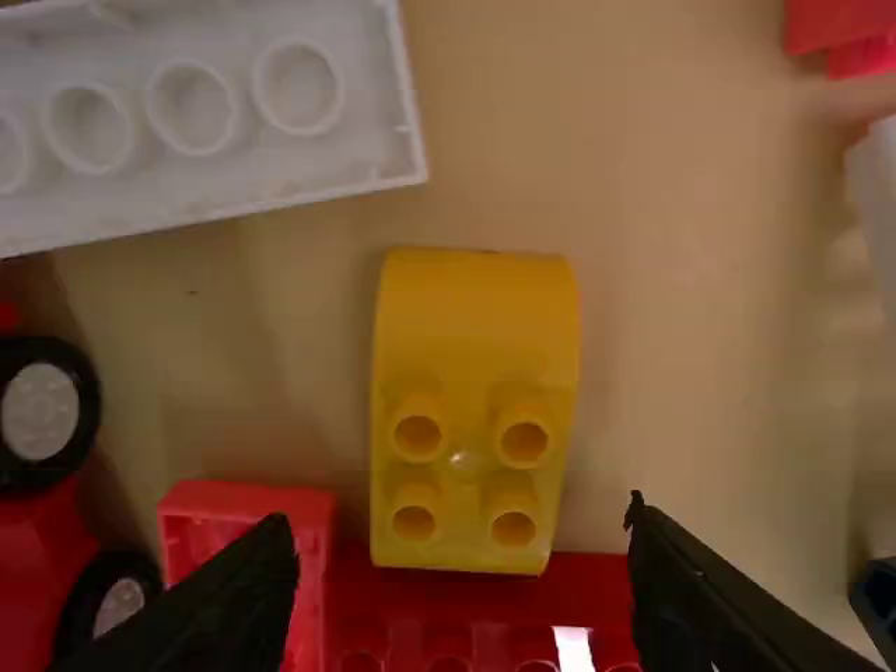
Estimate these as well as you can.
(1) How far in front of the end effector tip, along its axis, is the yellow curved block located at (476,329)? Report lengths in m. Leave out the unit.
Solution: 0.008
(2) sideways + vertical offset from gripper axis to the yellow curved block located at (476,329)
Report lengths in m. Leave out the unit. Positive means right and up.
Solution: (0.002, 0.036)
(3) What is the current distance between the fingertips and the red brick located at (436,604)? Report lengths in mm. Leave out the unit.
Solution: 21
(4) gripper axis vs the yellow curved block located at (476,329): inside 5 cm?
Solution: yes
